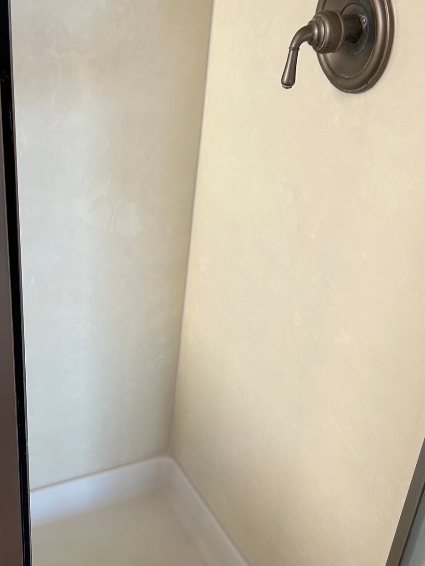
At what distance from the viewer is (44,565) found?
1750 mm

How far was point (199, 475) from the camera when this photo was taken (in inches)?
73.9

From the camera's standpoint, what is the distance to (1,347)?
69cm

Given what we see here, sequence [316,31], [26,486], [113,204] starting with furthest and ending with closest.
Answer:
1. [113,204]
2. [316,31]
3. [26,486]

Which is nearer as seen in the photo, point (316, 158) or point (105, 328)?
point (316, 158)

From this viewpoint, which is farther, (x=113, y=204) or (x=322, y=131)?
(x=113, y=204)

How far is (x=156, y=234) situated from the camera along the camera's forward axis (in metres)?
1.72

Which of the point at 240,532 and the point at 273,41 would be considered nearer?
the point at 273,41

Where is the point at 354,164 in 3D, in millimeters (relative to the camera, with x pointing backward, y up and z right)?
(-1231, 170, 205)

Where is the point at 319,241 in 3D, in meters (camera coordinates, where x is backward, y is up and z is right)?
(-1.34, 0.06, 0.17)

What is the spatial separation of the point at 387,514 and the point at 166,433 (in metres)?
0.82

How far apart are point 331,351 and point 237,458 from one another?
0.46 m

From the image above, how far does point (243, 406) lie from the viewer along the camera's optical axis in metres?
1.64

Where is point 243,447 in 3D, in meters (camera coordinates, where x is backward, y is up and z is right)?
(-1.66, -0.34, 0.06)

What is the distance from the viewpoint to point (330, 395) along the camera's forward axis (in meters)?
1.36

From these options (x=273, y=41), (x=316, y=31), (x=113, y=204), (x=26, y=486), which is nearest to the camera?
(x=26, y=486)

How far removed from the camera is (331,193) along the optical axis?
1290 millimetres

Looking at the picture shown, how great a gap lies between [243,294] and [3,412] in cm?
90

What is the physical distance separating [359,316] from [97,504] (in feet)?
3.17

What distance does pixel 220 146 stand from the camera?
62.8 inches

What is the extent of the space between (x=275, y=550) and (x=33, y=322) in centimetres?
67

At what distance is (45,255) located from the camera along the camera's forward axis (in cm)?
161

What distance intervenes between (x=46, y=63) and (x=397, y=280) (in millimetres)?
730
